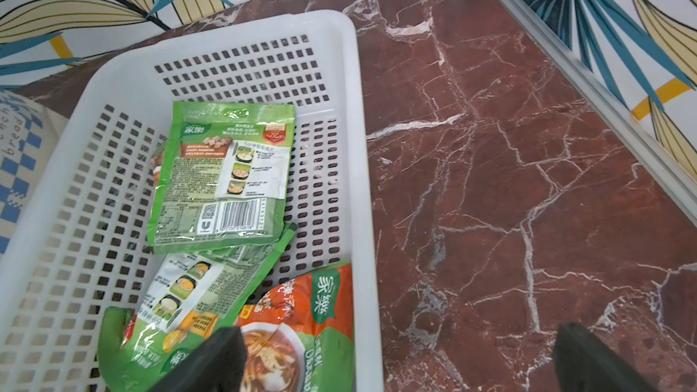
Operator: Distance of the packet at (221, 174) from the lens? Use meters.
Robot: Around 0.339 m.
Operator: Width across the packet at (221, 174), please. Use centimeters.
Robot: About 12.6 cm.
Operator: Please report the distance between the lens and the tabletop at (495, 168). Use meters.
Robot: Roughly 0.336 m.
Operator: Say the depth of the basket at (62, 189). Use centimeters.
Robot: Looks like 27.1 cm.
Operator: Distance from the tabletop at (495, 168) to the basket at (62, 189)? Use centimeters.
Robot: Looks like 38.1 cm.
